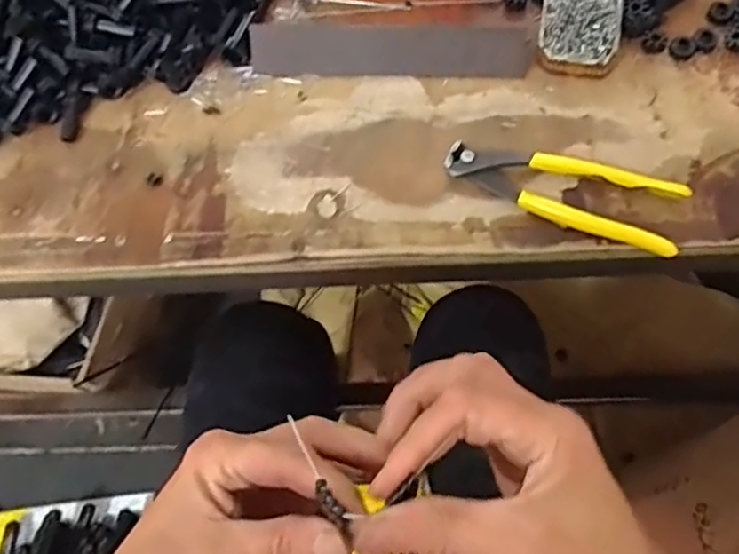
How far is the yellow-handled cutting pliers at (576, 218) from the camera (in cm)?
44.7
